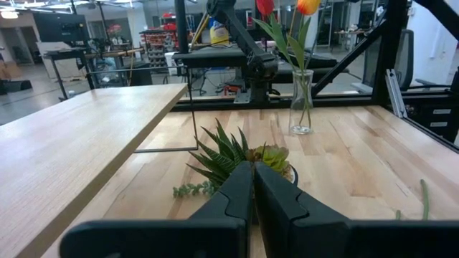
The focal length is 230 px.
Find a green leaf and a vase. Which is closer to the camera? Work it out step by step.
Green leaf: at (298, 50), depth ≈ 50.0 cm
Vase: at (300, 125), depth ≈ 58.3 cm
Compare the depths: 50.0 < 58.3
Answer: green leaf
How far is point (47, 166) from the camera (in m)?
0.195
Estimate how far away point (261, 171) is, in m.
0.093
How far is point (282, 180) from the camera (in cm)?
8.4
